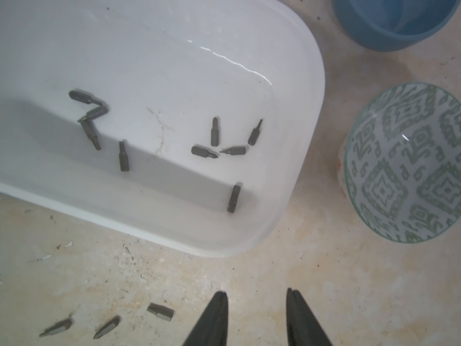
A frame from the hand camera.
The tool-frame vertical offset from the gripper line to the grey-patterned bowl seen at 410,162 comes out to 16 mm up.
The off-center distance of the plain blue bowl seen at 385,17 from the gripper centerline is 124 mm right.
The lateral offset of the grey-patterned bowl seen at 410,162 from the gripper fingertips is 148 mm right.
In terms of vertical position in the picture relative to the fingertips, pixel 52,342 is further down.
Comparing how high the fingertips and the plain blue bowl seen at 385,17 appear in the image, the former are lower.
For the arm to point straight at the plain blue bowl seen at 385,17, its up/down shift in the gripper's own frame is 139 mm up.
